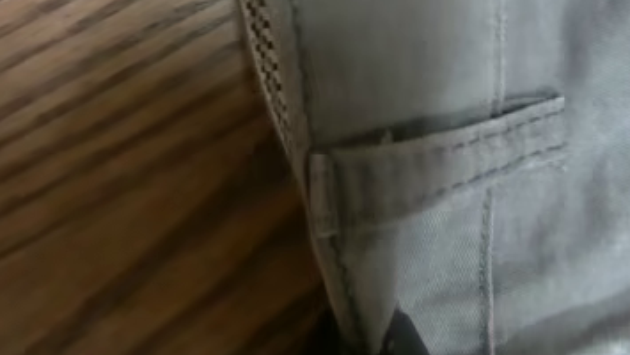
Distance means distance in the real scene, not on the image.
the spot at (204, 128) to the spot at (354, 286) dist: 4 centimetres
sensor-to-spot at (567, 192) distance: 10 centimetres
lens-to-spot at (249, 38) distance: 9 centimetres
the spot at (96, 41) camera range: 9 centimetres
